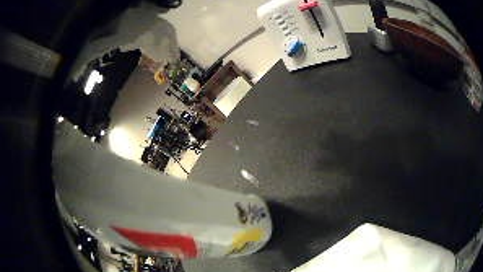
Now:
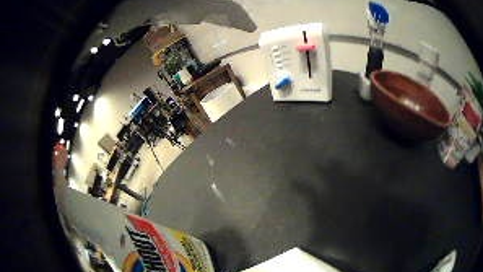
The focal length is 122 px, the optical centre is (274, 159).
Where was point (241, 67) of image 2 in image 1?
[244, 60]
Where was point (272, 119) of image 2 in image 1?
[293, 88]
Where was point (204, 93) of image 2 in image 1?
[214, 94]
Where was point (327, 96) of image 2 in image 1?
[346, 52]
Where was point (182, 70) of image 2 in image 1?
[188, 79]
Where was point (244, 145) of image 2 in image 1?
[270, 121]
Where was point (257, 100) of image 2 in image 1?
[271, 77]
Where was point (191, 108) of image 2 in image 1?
[205, 112]
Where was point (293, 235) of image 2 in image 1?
[356, 208]
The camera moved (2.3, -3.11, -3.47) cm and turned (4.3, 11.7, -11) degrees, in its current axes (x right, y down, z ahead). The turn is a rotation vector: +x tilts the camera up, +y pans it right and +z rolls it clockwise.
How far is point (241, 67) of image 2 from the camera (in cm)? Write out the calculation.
Match in image 1: (244, 60)
Lens distortion: too large to triangulate
Estimated depth ≈ 84.6 cm
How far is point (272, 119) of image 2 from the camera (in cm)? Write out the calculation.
Match in image 1: (293, 88)
Lens distortion: too large to triangulate
Estimated depth ≈ 28.9 cm
